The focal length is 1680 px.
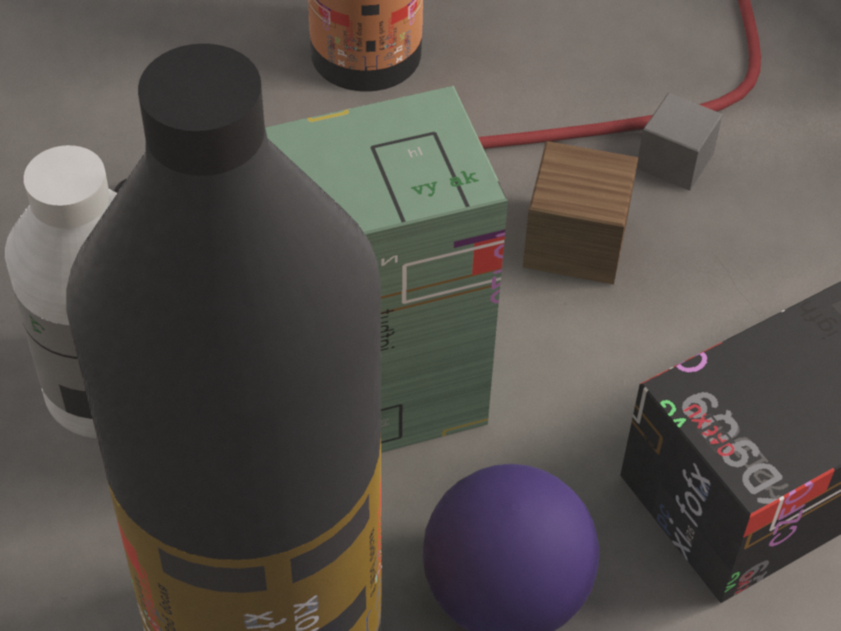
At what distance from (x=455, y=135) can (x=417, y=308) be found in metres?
0.07

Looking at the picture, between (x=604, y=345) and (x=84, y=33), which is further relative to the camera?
(x=84, y=33)

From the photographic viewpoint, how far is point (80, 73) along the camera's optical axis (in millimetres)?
848

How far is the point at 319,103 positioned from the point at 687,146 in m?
0.18

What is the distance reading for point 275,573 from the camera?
1.695 ft

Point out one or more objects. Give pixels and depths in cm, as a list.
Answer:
- block [579,212]: 74.1 cm

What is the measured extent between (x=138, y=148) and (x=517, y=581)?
322 mm

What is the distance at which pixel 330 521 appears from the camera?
0.51 metres

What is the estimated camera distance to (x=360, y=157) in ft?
2.02

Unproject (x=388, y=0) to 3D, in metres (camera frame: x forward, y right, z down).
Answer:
(0.799, -0.015, -0.150)

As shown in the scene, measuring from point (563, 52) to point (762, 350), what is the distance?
256 mm

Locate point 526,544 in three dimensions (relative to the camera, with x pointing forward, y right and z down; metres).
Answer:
(0.614, 0.039, 0.084)

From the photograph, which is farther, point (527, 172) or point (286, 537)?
point (527, 172)

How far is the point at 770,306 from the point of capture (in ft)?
2.51

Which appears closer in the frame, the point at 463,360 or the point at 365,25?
the point at 463,360

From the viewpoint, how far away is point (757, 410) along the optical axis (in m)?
0.65

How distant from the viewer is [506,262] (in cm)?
77.8

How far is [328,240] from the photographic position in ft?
1.47
